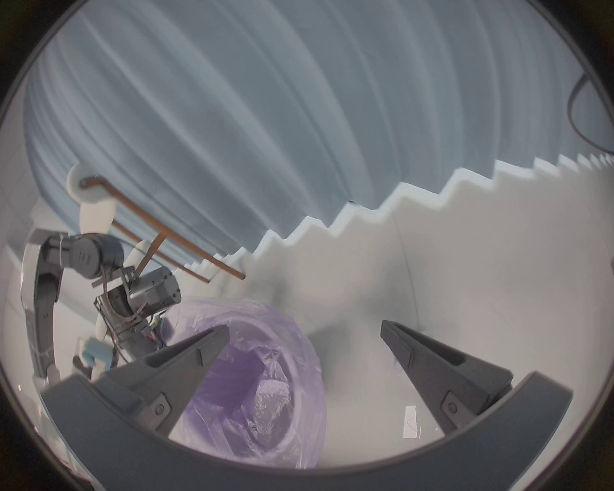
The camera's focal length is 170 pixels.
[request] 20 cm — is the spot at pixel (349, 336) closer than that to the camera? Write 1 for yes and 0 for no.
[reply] 0
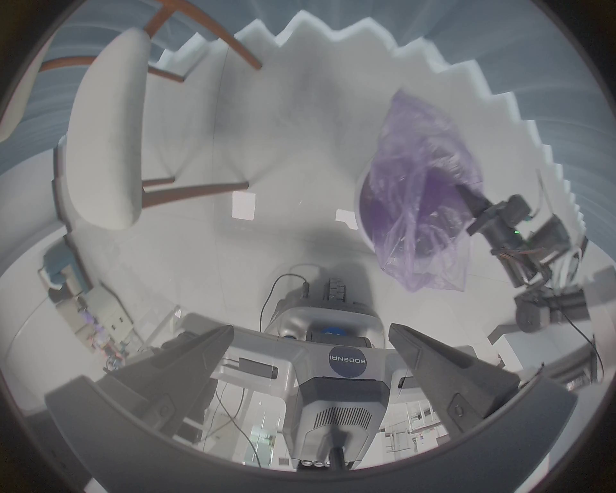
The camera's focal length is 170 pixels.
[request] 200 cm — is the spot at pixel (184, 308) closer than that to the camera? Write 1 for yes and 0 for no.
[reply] 1
